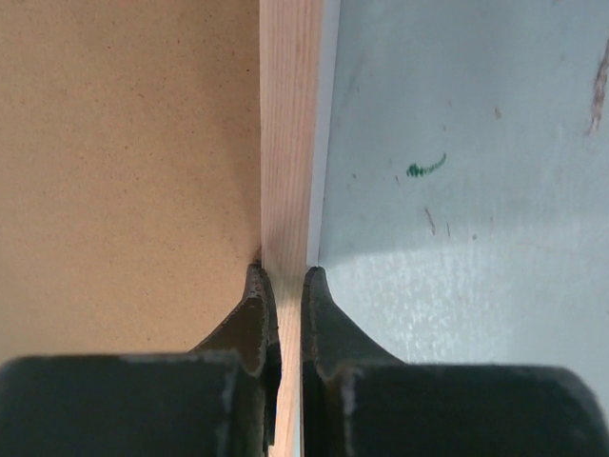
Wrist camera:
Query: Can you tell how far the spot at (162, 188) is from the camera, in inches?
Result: 6.0 in
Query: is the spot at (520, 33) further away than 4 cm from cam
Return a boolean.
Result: true
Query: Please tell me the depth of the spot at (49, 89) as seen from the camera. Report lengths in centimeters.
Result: 14.0 cm
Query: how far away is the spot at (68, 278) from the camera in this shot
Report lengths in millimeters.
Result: 197 mm
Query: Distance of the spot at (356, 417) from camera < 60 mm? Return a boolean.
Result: true
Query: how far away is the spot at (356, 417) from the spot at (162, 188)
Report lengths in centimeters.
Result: 13.6 cm
